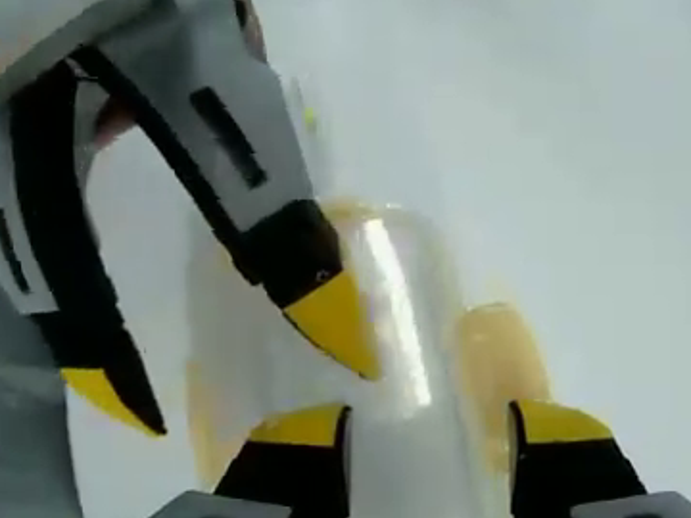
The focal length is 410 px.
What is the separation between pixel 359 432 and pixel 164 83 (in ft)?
0.61

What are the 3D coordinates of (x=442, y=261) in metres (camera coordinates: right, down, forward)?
(0.056, 0.002, 0.233)

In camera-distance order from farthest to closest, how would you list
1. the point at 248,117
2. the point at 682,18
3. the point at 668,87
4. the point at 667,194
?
the point at 682,18 > the point at 668,87 > the point at 667,194 > the point at 248,117

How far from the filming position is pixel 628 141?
0.24 meters

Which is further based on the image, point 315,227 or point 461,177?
point 461,177

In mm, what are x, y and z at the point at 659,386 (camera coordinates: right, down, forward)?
(174, 82, 176)

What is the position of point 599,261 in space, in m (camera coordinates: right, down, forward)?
(0.153, 0.005, 0.213)

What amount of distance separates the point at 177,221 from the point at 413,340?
18.5cm

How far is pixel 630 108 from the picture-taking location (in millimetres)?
253

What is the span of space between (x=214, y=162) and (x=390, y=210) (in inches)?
6.97

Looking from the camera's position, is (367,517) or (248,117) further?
(367,517)

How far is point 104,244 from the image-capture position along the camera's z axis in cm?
28.5

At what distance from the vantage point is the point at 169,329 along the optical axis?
0.25 meters

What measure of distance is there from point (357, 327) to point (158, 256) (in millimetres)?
212

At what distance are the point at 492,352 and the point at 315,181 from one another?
0.16 meters

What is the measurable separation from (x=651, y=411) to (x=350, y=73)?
327 millimetres

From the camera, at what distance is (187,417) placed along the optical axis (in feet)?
0.73

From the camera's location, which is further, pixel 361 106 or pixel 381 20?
pixel 381 20

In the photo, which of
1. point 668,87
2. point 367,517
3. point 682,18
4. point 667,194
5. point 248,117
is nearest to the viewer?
point 248,117

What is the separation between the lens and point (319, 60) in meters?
0.32

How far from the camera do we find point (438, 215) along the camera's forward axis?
246mm

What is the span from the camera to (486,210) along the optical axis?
0.791ft

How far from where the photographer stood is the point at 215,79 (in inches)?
3.08
